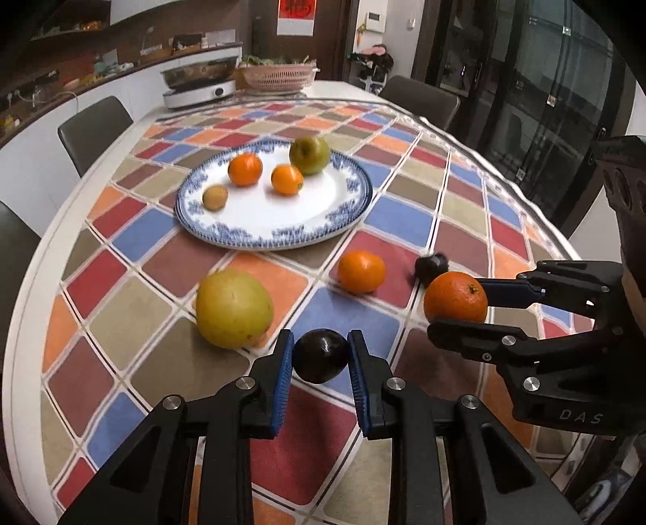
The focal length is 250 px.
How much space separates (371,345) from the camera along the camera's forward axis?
0.16 m

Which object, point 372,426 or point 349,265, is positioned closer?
point 372,426

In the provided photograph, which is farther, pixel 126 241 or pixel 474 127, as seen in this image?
pixel 474 127

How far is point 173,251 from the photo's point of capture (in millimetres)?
198

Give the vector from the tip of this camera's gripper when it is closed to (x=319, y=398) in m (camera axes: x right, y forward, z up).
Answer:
(0.000, 0.006, -0.040)

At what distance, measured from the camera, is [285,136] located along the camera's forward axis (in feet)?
1.22

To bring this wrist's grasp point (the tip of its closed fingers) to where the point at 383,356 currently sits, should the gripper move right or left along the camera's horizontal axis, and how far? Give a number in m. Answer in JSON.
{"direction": "right", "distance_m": 0.043}

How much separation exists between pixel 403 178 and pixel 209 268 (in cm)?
26.7

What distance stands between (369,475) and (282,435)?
0.06 metres

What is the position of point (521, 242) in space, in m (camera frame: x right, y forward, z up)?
(0.278, 0.259, 0.044)

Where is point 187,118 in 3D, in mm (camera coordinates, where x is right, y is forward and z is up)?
(-331, 467, 390)

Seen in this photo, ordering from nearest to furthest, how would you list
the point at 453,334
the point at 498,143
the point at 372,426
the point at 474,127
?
1. the point at 372,426
2. the point at 453,334
3. the point at 498,143
4. the point at 474,127

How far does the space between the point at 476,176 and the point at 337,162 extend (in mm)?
282

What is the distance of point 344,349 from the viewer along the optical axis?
0.11 metres

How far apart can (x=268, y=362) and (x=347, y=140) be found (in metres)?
0.40

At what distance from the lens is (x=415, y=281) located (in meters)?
0.20

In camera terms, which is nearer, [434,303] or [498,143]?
[434,303]

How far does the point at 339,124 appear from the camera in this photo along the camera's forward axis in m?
0.44

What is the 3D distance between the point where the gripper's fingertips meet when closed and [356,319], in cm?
5.0

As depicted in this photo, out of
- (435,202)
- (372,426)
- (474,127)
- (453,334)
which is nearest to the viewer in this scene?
(372,426)

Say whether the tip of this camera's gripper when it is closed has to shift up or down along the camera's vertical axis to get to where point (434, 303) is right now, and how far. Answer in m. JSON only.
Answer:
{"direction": "up", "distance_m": 0.019}

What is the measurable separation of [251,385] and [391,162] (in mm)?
361

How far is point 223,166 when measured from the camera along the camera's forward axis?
28.0 centimetres

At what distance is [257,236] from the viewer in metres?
0.20

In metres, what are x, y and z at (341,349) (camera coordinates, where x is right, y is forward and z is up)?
(0.010, 0.108, -0.034)

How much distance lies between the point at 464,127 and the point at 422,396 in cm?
184.7

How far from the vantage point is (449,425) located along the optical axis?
0.201ft
